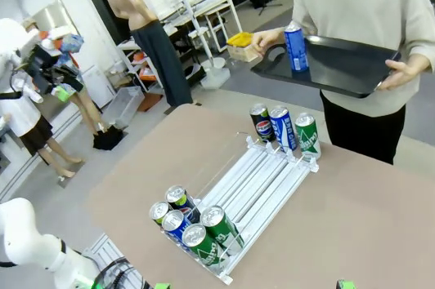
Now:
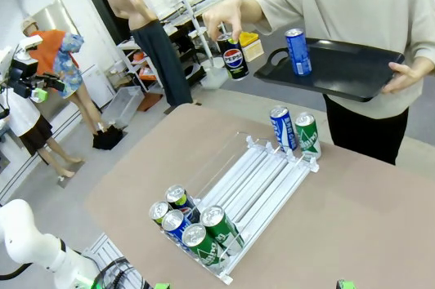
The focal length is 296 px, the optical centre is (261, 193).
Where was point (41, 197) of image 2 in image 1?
[41, 198]
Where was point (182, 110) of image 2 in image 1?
[182, 110]
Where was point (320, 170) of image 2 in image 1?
[320, 170]
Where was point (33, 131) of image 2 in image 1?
[33, 132]
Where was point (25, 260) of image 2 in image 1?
[25, 260]
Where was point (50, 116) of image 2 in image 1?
[50, 116]
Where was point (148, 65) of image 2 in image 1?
[148, 65]
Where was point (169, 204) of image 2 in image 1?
[169, 204]
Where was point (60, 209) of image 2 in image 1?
[61, 209]
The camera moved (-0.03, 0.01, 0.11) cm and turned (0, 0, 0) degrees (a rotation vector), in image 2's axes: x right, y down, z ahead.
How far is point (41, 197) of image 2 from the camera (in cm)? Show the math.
Same point in image 1: (41, 198)
Lens distortion: too large to triangulate
Depth ≈ 282.6 cm
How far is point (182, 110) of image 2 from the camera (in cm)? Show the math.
Same point in image 1: (182, 110)
Lens distortion: too large to triangulate
Depth ≈ 115.7 cm
